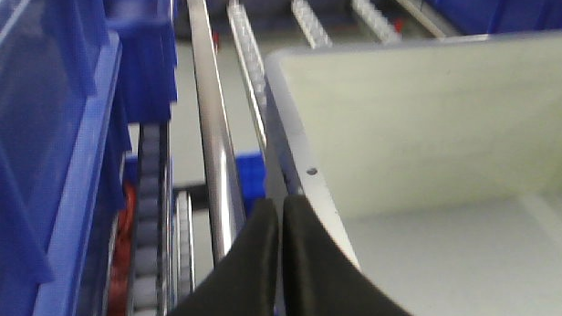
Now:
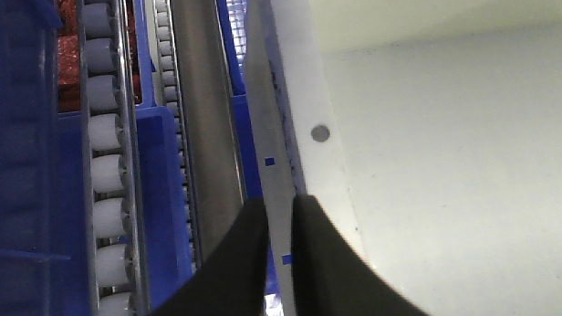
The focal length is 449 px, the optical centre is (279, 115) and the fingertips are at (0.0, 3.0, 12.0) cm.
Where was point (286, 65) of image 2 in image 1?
[291, 145]
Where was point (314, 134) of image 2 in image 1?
[308, 172]
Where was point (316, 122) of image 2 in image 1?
[309, 167]
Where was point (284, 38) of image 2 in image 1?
[290, 133]
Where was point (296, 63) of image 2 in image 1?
[297, 143]
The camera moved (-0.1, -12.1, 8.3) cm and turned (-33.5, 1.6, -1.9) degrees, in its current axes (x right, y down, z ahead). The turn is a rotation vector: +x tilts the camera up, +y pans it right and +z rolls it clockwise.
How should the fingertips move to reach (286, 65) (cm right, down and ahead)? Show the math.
Same point in image 1: (291, 145)
Lens distortion: small
Corrected for the turn = (291, 145) rotated by (33.5, -1.6, 1.9) degrees = (283, -141)
Parallax in y = -141 - 65 = -206 px
Pixels from centre = -141 - 115 = -256 px
Depth = (focal length * move down - pixels from centre * move ahead) / parallax = (449 * (-12.1) - (-256) * 8.3) / (-206) = (-5432.9 - (-2124.8)) / (-206) = -3308.1 / (-206) = 16.1 cm
Right of the camera = (x - centre x) * depth / focal length = (286 - 279) * 16.1 / 449 = 0.3 cm
Down from the camera = (y - centre y) * depth / focal length = (65 - 115) * 16.1 / 449 = -1.8 cm
From the fingertips = (right, down, depth) - fingertips = (0.3, -1.8, 16.1) - (0.0, 3.0, 12.0) = (0.3, -4.8, 4.1) cm
Would closing now pinch that exact spot? no
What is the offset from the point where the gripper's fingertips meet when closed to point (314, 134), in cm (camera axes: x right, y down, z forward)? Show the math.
Same point in image 1: (308, 172)
Lens distortion: small
Corrected for the turn = (308, 172) rotated by (33.5, -1.6, 1.9) degrees = (300, -106)
Parallax in y = -106 - 134 = -240 px
Pixels from centre = -106 - 115 = -221 px
Depth = (focal length * move down - pixels from centre * move ahead) / parallax = (449 * (-12.1) - (-221) * 8.3) / (-240) = (-5432.9 - (-1834.3)) / (-240) = -3598.6 / (-240) = 15.0 cm
Right of the camera = (x - centre x) * depth / focal length = (314 - 279) * 15.0 / 449 = 1.2 cm
Down from the camera = (y - centre y) * depth / focal length = (134 - 115) * 15.0 / 449 = 0.6 cm
From the fingertips = (right, down, depth) - fingertips = (1.2, 0.6, 15.0) - (0.0, 3.0, 12.0) = (1.2, -2.4, 3.0) cm
Would closing now pinch that exact spot? no
